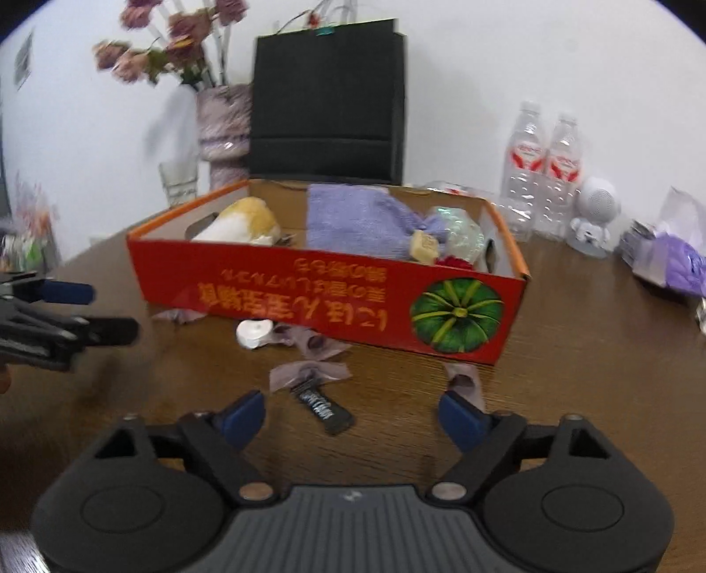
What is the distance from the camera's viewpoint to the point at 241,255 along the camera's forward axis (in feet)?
0.73

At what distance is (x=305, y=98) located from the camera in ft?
1.42

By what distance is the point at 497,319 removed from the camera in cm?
19.7

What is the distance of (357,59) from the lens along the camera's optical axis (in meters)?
0.38

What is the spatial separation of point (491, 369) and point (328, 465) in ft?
0.44

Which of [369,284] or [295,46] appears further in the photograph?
[295,46]

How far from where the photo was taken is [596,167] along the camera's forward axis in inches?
16.34

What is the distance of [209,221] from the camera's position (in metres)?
0.36

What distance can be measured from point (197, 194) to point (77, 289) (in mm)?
541

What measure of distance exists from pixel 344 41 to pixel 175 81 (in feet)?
1.67

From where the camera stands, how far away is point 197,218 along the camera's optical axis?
33.8cm

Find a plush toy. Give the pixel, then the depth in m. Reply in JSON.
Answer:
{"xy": [243, 223], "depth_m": 0.281}

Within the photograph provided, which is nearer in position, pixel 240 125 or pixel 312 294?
pixel 312 294

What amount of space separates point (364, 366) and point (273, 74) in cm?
49.7

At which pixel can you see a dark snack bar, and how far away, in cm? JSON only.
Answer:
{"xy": [322, 406], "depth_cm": 18.8}

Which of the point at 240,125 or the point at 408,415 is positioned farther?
the point at 240,125

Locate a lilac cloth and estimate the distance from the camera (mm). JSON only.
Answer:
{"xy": [353, 221], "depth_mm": 262}

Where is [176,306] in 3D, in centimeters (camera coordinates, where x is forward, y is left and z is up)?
(27.6, 16.4, 1.1)

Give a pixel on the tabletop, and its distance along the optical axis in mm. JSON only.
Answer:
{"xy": [574, 375], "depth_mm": 211}

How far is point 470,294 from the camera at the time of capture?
19.2 cm

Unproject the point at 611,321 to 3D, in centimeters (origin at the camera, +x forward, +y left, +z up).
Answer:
(27.4, -27.9, -0.4)
